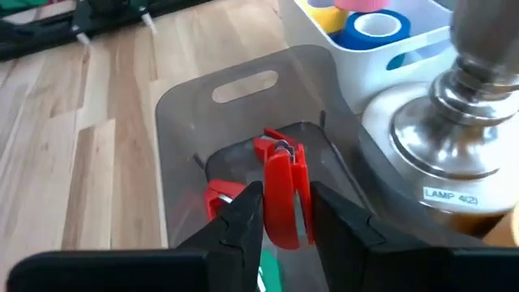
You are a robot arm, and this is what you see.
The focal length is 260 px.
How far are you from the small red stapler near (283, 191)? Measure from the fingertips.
Approximately 1.5 centimeters.

